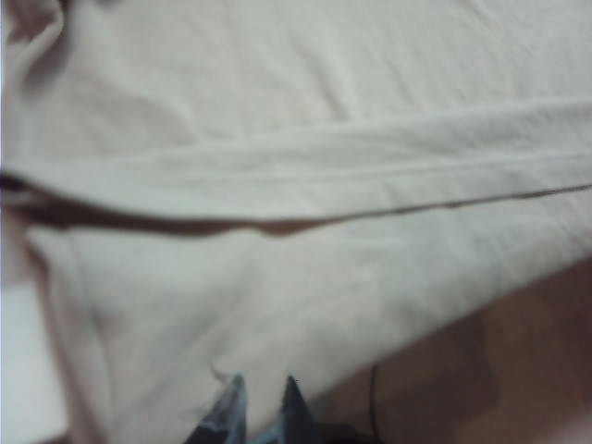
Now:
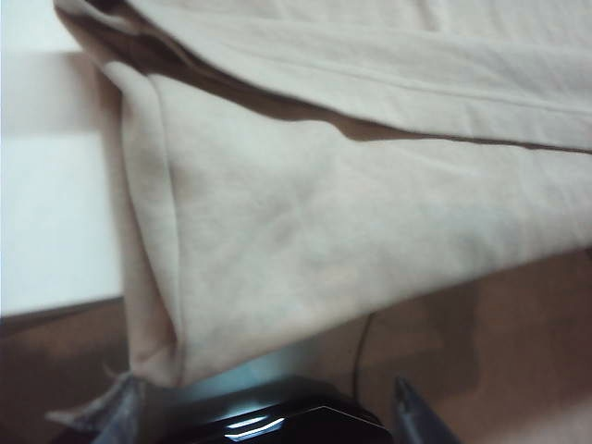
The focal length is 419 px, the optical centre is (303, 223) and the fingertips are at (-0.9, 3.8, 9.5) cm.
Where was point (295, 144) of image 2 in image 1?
[217, 258]
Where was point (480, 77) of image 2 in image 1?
[392, 153]
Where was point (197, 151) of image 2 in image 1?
[117, 292]
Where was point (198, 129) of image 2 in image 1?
[116, 271]
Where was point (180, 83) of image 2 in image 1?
[98, 230]
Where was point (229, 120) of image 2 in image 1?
[148, 254]
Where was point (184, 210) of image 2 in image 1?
[111, 349]
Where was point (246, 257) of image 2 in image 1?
[179, 377]
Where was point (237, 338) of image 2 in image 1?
out of view
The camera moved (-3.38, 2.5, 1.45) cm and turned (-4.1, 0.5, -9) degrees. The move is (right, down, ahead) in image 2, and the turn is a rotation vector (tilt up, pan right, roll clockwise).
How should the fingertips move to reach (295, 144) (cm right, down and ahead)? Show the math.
In image 1: (217, 258)
Lens distortion: small
With the camera's turn undone = (217, 258) rotated by (4.1, -0.5, 9) degrees = (211, 214)
Parallax in x = 211 − 295 = -84 px
Pixels from centre = 211 − 303 = -92 px
Depth = (focal length × move right − pixels from centre × move ahead) ÷ parallax = (419 × (-3.38) − (-92) × 1.45) ÷ (-84) = (-1416.22 − (-133.4)) ÷ (-84) = -1282.82 ÷ (-84) = 15.3 cm
Right of the camera = (x − centre x) × depth ÷ focal length = (295 − 303) × 15.3 ÷ 419 = -0.3 cm
Down from the camera = (y − centre y) × depth ÷ focal length = (144 − 223) × 15.3 ÷ 419 = -2.9 cm
From the fingertips = (right, down, depth) − fingertips = (-0.3, -2.9, 15.3) − (-0.9, 3.8, 9.5) = (0.6, -6.7, 5.8) cm
Between the fingers? no
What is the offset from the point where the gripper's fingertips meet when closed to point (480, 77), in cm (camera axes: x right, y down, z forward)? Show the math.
In image 1: (392, 153)
Lens distortion: small
With the camera's turn undone = (392, 153) rotated by (4.1, -0.5, 9) degrees = (402, 137)
Parallax in x = 402 − 480 = -78 px
Pixels from centre = 402 − 303 = 99 px
Depth = (focal length × move right − pixels from centre × move ahead) ÷ parallax = (419 × (-3.38) − 99 × 1.45) ÷ (-78) = (-1416.22 − 143.55) ÷ (-78) = -1559.77 ÷ (-78) = 20.0 cm
Right of the camera = (x − centre x) × depth ÷ focal length = (480 − 303) × 20.0 ÷ 419 = 8.4 cm
Down from the camera = (y − centre y) × depth ÷ focal length = (77 − 223) × 20.0 ÷ 419 = -7.0 cm
From the fingertips = (right, down, depth) − fingertips = (8.4, -7.0, 20.0) − (-0.9, 3.8, 9.5) = (9.3, -10.8, 10.5) cm
Between the fingers? no
